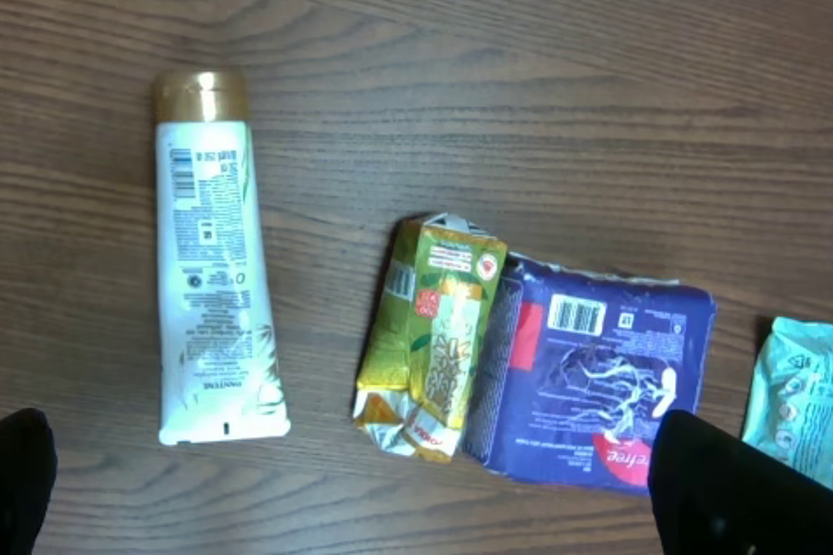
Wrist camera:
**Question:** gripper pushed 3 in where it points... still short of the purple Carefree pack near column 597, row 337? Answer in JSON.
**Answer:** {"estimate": true}

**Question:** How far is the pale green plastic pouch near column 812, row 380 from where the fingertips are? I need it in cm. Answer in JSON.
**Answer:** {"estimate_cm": 43.2}

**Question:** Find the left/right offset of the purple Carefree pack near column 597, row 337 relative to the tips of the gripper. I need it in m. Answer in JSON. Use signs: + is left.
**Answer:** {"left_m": -0.144}

